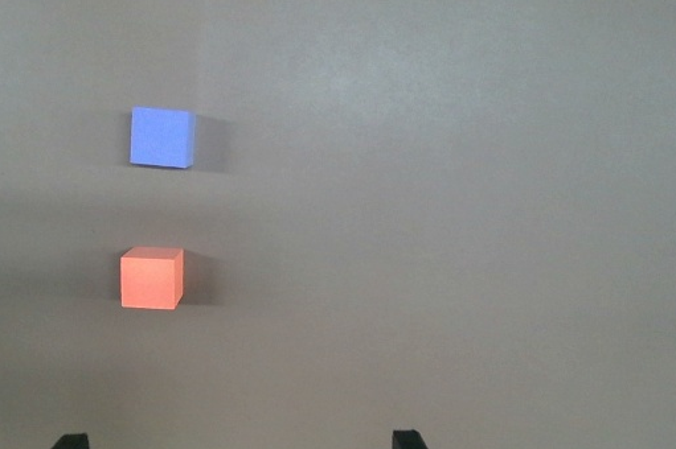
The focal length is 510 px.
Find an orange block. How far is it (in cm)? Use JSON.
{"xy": [150, 271], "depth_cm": 58.3}
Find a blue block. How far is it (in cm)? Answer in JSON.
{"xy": [162, 132], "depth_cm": 54.5}
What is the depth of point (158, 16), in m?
0.57
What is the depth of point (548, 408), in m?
0.70
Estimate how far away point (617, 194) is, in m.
0.62
